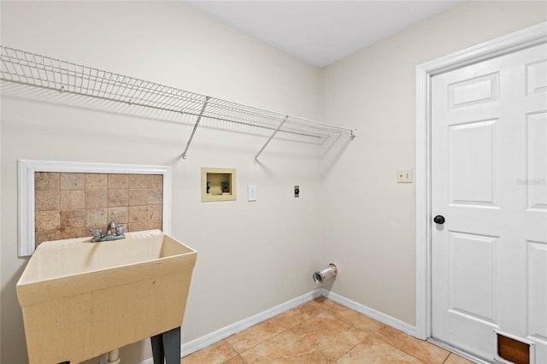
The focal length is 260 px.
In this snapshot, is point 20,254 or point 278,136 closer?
point 20,254

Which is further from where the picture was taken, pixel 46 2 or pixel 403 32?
pixel 403 32

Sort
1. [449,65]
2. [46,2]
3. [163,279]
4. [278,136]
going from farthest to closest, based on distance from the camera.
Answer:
[278,136]
[449,65]
[46,2]
[163,279]

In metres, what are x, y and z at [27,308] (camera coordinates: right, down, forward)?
(-0.77, 0.39, 0.81)

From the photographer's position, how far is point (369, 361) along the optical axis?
1.64 metres

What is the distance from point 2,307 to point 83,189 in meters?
0.62

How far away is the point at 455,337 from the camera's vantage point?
1768mm

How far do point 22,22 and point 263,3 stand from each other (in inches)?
50.5

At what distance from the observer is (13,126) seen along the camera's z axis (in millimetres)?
1215

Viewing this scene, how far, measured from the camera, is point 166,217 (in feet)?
5.36

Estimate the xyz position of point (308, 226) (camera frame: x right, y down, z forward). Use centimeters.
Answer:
(33, 42, 250)

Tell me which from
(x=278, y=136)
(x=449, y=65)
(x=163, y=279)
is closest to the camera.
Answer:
(x=163, y=279)

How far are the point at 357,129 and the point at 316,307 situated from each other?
1.63m

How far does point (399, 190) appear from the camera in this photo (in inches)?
78.8

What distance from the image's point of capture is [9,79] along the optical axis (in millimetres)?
1221

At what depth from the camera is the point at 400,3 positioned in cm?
170

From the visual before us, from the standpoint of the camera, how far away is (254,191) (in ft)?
6.83

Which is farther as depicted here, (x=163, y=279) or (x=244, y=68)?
(x=244, y=68)

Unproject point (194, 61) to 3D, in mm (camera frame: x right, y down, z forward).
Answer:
(-535, -812, 1761)

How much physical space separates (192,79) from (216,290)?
4.86 ft

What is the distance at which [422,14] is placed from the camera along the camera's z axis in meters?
1.81

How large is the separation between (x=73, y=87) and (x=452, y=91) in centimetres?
230

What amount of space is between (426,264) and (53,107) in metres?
2.47
